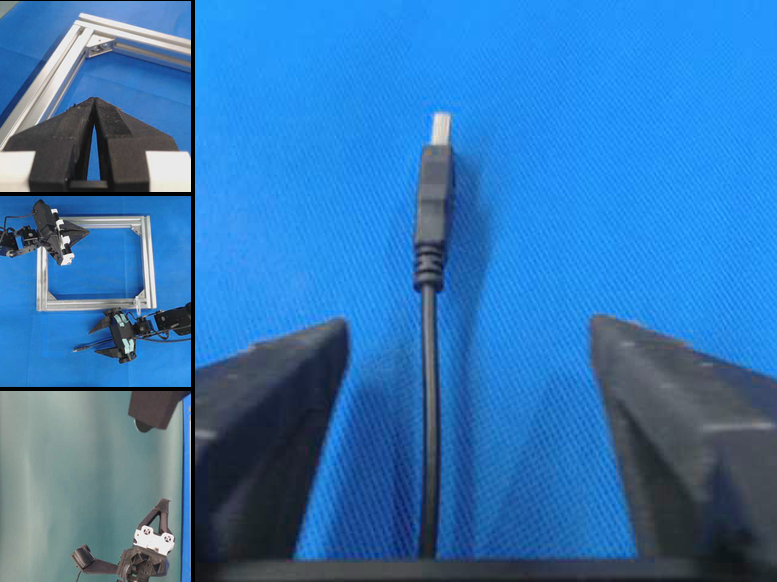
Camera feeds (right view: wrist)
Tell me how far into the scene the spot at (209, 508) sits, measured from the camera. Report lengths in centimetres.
9.0 cm
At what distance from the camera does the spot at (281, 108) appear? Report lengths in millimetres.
203 mm
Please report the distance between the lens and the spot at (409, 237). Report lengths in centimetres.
18.8 cm
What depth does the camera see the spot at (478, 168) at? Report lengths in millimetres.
197 mm
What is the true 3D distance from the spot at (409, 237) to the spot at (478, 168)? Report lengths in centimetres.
2.5 cm
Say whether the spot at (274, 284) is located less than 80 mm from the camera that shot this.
No
